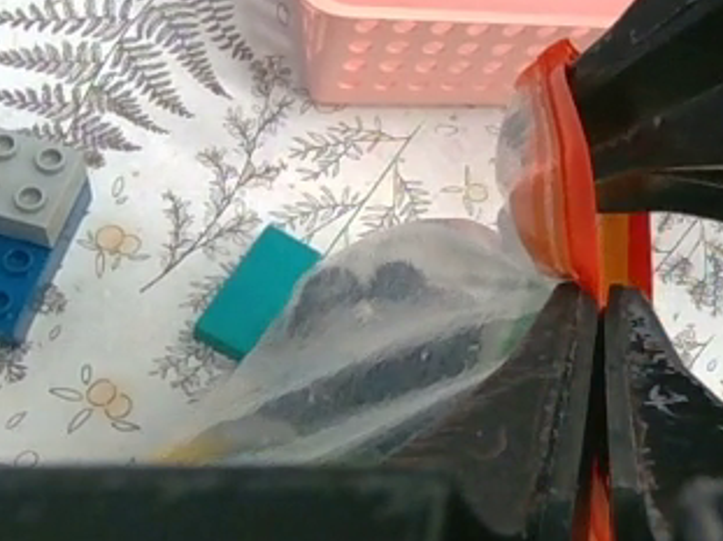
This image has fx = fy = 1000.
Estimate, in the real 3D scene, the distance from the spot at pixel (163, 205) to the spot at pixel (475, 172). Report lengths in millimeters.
131 millimeters

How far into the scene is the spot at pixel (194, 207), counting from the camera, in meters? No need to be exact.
0.43 meters

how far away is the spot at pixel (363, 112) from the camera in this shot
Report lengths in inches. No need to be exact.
18 inches

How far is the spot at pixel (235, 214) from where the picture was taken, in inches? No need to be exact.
17 inches

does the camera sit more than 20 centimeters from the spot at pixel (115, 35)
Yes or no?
yes

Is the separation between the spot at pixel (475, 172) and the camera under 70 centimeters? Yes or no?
yes

